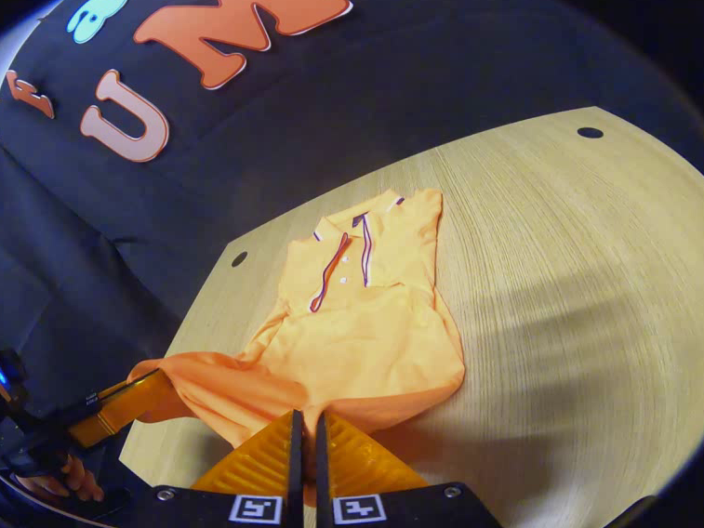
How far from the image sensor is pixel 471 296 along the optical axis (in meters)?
0.29

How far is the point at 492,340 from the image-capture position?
0.24 meters

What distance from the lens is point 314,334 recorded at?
340 millimetres

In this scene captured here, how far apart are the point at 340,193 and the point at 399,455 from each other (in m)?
0.59

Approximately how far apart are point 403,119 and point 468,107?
0.14m

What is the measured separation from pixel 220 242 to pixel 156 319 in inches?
14.49

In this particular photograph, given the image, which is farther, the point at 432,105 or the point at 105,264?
the point at 105,264

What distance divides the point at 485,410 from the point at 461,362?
5.5 centimetres

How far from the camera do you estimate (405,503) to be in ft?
0.19

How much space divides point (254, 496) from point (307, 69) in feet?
2.07

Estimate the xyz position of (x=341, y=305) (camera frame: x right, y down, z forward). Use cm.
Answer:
(-1.2, 5.7, 36.4)

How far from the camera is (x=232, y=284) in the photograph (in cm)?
60.9

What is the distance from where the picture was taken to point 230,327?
0.48 m

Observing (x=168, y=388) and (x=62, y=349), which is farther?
(x=62, y=349)

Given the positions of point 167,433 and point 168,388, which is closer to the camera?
point 168,388

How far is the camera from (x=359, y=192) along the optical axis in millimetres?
615

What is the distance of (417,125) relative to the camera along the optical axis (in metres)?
0.55

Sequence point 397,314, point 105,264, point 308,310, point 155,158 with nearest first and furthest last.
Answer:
point 397,314
point 308,310
point 155,158
point 105,264

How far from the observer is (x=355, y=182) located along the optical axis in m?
0.66

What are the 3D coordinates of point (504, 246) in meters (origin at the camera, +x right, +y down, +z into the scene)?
(0.173, -0.025, 0.308)

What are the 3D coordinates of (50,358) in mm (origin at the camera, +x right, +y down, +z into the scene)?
(-1140, 385, 645)

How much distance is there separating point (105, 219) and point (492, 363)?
3.485 ft

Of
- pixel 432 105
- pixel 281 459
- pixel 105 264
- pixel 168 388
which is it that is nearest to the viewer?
pixel 281 459
